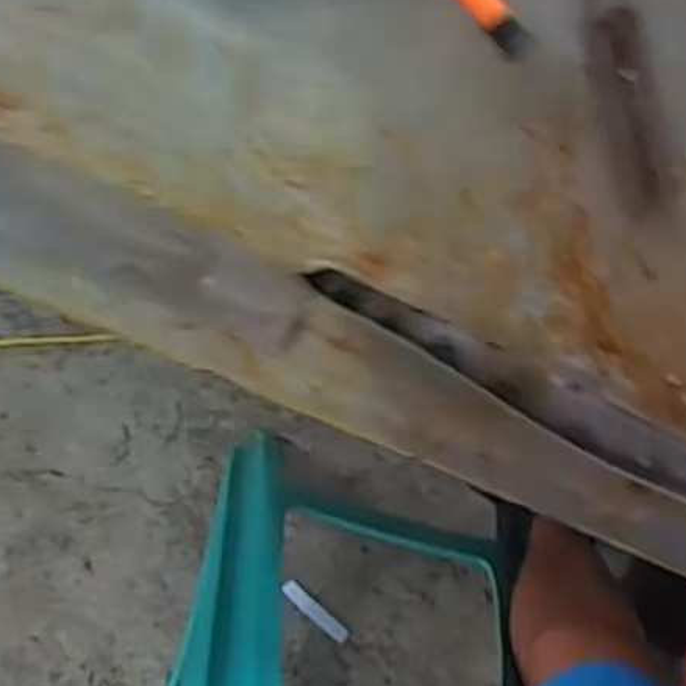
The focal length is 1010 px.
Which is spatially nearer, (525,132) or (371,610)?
(525,132)

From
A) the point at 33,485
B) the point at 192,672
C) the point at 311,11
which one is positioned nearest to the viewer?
the point at 311,11

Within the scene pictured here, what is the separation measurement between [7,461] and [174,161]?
90.7cm

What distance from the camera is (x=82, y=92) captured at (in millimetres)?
434

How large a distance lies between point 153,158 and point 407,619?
96.3cm

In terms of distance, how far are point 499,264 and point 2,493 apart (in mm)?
985

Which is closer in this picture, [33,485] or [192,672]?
[192,672]

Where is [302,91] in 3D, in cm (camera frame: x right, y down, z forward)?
(-1.7, -10.7, 43.0)

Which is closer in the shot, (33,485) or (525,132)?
(525,132)

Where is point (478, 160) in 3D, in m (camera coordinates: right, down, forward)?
(0.058, -0.078, 0.430)

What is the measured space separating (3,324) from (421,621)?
0.627 m

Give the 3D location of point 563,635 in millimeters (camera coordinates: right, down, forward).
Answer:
(161, 214, 731)

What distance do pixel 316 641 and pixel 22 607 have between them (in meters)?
0.376

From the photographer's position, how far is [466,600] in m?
1.260

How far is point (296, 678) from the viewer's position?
51.03 inches

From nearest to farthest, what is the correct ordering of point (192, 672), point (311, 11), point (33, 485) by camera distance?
point (311, 11)
point (192, 672)
point (33, 485)

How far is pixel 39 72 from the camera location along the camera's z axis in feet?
1.419

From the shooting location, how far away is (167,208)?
43.9 cm

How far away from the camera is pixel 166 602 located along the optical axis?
4.113ft

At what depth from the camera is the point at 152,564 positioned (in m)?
1.246

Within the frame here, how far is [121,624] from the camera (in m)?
1.282

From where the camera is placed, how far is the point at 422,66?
42.5cm

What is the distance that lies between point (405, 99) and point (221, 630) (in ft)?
1.821
